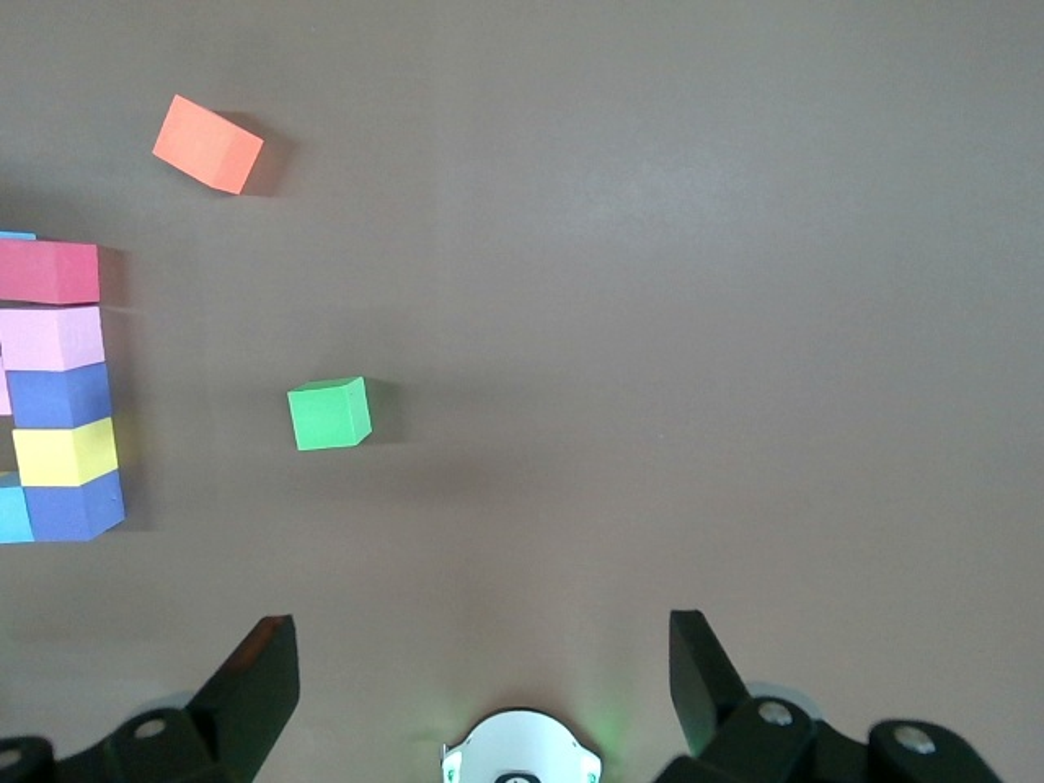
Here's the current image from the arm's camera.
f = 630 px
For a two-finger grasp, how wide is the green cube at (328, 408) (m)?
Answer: Approximately 0.076m.
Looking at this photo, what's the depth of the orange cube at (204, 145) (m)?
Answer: Its depth is about 0.575m.
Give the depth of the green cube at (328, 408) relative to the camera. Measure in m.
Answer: Close to 0.619m.
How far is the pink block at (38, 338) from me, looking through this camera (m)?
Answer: About 0.610m.
